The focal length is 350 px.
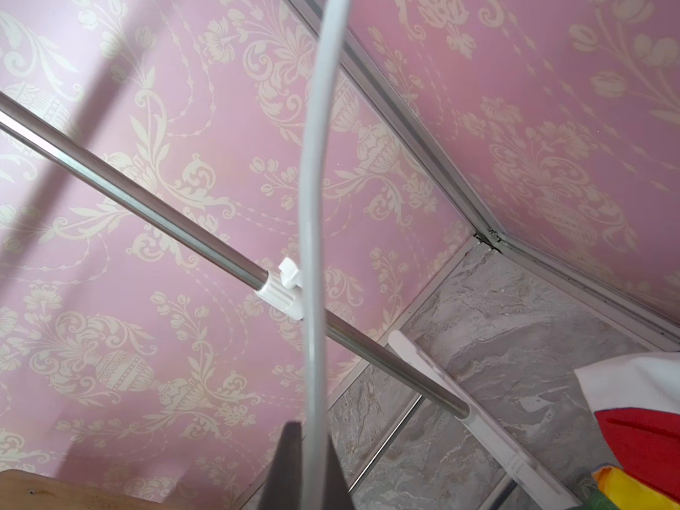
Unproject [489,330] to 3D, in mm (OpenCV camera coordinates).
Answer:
(238, 113, 598)

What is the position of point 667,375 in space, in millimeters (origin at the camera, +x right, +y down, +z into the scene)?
(259, 89, 313)

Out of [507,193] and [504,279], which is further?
[504,279]

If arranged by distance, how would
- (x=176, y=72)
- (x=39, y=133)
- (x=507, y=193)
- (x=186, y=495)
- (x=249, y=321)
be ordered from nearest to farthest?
(x=39, y=133)
(x=176, y=72)
(x=507, y=193)
(x=249, y=321)
(x=186, y=495)

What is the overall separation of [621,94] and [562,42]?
52 millimetres

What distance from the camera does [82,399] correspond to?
1.843 feet

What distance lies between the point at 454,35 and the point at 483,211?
401 millimetres

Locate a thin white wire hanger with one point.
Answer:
(311, 209)

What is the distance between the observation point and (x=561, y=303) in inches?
21.57

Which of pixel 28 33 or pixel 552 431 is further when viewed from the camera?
pixel 552 431

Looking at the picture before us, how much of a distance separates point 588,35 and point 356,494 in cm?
64.8

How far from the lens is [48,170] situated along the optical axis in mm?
408

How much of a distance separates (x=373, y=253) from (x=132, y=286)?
1.380 feet

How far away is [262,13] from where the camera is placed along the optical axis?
0.432 meters

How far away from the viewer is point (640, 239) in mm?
400

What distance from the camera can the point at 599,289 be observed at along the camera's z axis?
1.814 ft

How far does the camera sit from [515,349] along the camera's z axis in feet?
1.836

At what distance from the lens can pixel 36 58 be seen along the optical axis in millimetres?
359
